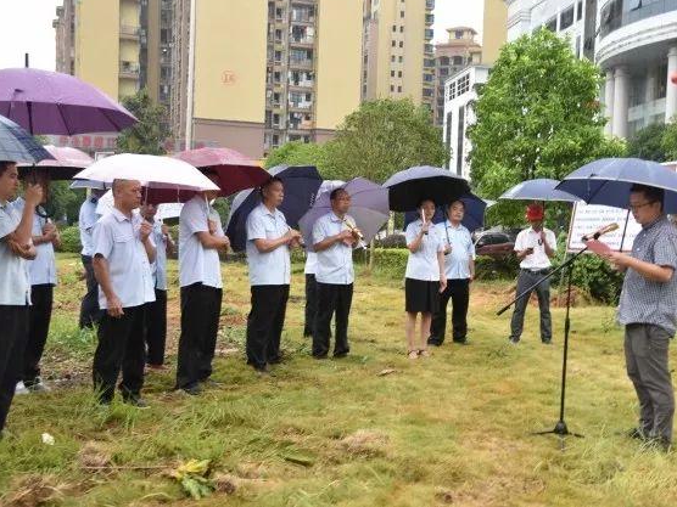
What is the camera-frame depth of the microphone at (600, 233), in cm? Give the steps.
Opposite edges: (583, 241), (618, 224)
Real span parallel to the image plane ≈ 24.3 cm
Span in the image = sqrt((618 - 583)^2 + (241 - 224)^2) = 39 px
Focal length ≈ 730 px
Depth = focal length * real span / span in the image = 730 * 24.3 / 39 = 454.8 cm
